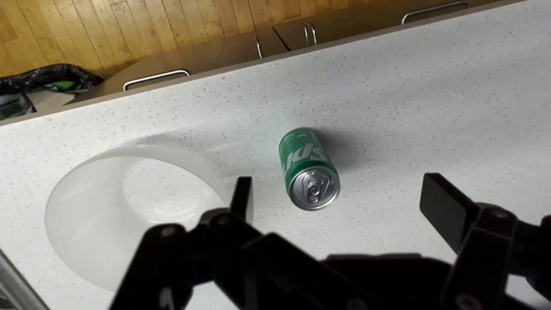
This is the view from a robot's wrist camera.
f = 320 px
what is distance of the point at (72,204) to the camera
I need it in centimeters.
Around 35.0 centimetres.
So is the point at (116,209) further from the camera than 70 centimetres, would you say? True or false?
False.
how far away is the point at (321,214) from the camera in this shot
I need it in centimeters.
Around 47.6 centimetres.
does the camera sit more than 160 centimetres from the point at (131,47)
True or false?
False.
closer one? the point at (293,221) / the point at (436,86)
The point at (436,86).
From the camera, how far is the point at (9,187) (centimeters)?
Around 39.6 centimetres.
What is the true 3D distance from the point at (293,221) to the point at (436,86) (centimeters)?
Around 26.9 centimetres.
